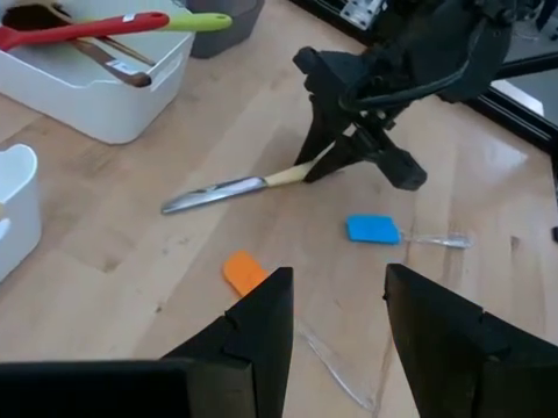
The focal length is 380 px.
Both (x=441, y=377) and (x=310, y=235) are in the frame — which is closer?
(x=441, y=377)

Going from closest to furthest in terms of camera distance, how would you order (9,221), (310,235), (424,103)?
(9,221) → (310,235) → (424,103)

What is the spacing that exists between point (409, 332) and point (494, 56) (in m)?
0.282

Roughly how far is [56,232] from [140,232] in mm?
60

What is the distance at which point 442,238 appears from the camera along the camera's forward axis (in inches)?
16.84

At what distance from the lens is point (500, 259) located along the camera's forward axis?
439mm

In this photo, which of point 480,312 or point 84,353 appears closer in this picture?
point 480,312

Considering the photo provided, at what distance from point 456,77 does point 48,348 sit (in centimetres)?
34.5

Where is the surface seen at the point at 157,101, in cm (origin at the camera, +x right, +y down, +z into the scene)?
(-11.6, -10.3, 37.0)

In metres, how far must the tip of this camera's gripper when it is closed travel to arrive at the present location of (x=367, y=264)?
0.277

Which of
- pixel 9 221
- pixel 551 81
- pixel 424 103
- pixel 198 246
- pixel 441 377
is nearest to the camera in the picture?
pixel 441 377

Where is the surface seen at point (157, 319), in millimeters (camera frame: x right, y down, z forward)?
(-90, 83, 284)

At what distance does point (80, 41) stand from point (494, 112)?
0.608 m

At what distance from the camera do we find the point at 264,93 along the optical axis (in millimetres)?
470

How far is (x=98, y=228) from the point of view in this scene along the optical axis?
0.310 m

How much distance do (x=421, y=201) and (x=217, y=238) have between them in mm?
257

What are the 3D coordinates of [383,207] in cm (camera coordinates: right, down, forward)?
(12.0, -0.2, 42.6)

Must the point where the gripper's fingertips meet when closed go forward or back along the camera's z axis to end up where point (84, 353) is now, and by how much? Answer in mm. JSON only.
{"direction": "forward", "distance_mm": 149}

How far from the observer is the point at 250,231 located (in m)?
0.353

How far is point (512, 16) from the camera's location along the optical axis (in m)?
0.269

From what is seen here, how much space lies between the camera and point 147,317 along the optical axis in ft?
0.929

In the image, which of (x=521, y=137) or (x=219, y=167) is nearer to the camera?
(x=219, y=167)

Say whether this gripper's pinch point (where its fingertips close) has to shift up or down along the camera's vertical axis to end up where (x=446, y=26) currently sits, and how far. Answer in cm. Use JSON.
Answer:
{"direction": "up", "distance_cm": 15.3}

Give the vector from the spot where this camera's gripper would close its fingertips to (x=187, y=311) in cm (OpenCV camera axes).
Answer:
(-8.7, 5.9, 18.6)

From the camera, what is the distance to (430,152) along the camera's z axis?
0.513 m

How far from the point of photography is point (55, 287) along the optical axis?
0.905ft

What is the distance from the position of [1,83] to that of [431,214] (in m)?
0.452
